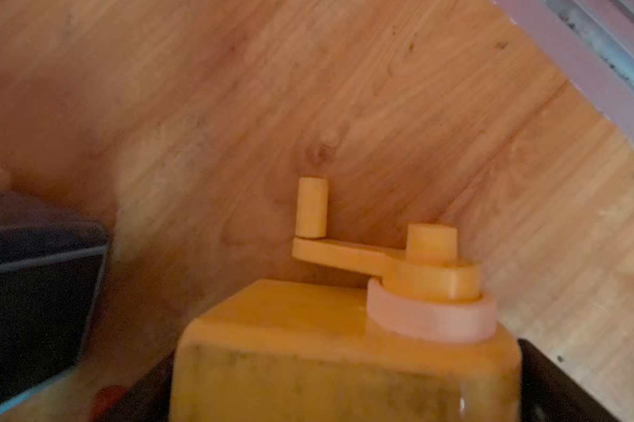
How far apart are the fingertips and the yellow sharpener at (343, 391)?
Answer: 1.3 inches.
